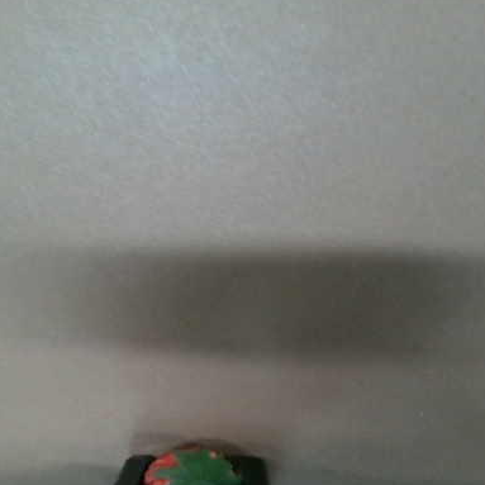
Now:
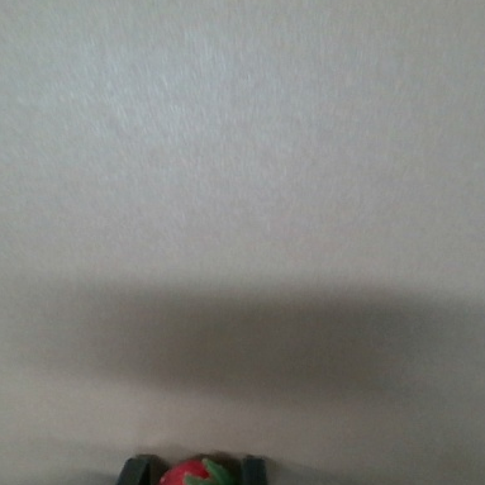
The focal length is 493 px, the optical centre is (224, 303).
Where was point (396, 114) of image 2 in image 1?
out of view
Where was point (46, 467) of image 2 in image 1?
[44, 344]
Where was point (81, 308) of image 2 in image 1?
[67, 155]
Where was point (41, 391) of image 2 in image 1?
[31, 257]
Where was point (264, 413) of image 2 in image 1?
[280, 264]
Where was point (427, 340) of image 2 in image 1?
[463, 164]
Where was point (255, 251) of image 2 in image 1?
[260, 70]
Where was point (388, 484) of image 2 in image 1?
[423, 338]
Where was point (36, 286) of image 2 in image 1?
[14, 133]
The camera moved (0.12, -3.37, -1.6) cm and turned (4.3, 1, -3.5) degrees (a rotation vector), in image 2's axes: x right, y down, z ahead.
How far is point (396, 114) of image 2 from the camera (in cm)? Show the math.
In image 1: out of view, so can't triangulate
Depth by eye ≈ 13.6 cm
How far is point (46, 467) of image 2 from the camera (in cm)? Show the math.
In image 1: (44, 344)
Lens distortion: small
With the camera's turn undone = (44, 344) rotated by (-4.3, -1, 3.5) degrees = (29, 370)
Disparity in y = 370 − 467 = -97 px
Pixels from centre = 370 − 303 = 67 px
Depth = (focal length × move down − pixels from centre × move ahead) ÷ disparity = (493 × (-3.37) − 67 × (-1.6)) ÷ (-97) = (-1661.41 − (-107.2)) ÷ (-97) = -1554.21 ÷ (-97) = 16.0 cm
